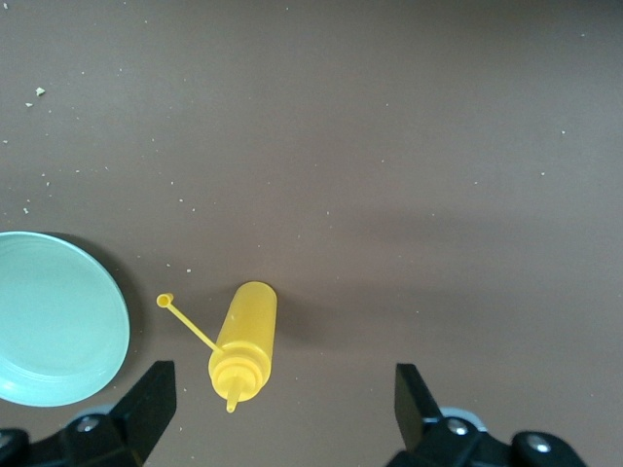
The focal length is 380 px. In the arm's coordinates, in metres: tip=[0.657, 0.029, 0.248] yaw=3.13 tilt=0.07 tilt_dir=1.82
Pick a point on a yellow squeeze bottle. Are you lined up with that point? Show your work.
Yellow squeeze bottle: at (240, 360)
Spot straight below the gripper: (297, 248)
Offset right in the picture: about -0.040 m
Offset up in the picture: about -0.051 m
Picture right, in the arm's axes = (cos(yaw), sin(yaw)) = (cos(3.13), sin(3.13)) = (-1.000, 0.012)
Picture up, in the arm's axes = (-sin(yaw), cos(yaw)) = (-0.012, -1.000)
Move = offset right * picture right + offset up * picture up = -0.040 * (-1.000, 0.012) + (-0.051) * (-0.012, -1.000) = (0.041, 0.051) m
Target = tip + move = (0.657, 0.029) + (0.041, 0.051) = (0.698, 0.080) m
Length of the move = sqrt(0.041^2 + 0.051^2) = 0.065 m
Lined up (within 0.02 m)? 0.065 >= 0.02, so no
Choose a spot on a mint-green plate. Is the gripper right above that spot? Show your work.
Mint-green plate: at (63, 311)
Spot straight below the gripper: (297, 248)
Offset right in the picture: about -0.259 m
Offset up in the picture: about -0.065 m
Picture right, in the arm's axes = (cos(yaw), sin(yaw)) = (cos(3.13), sin(3.13)) = (-1.000, 0.012)
Picture up, in the arm's axes = (-sin(yaw), cos(yaw)) = (-0.012, -1.000)
Move = offset right * picture right + offset up * picture up = -0.259 * (-1.000, 0.012) + (-0.065) * (-0.012, -1.000) = (0.260, 0.062) m
Target = tip + move = (0.657, 0.029) + (0.260, 0.062) = (0.917, 0.091) m
Length of the move = sqrt(0.260^2 + 0.062^2) = 0.267 m
Lined up (within 0.02 m)? 0.267 >= 0.02, so no
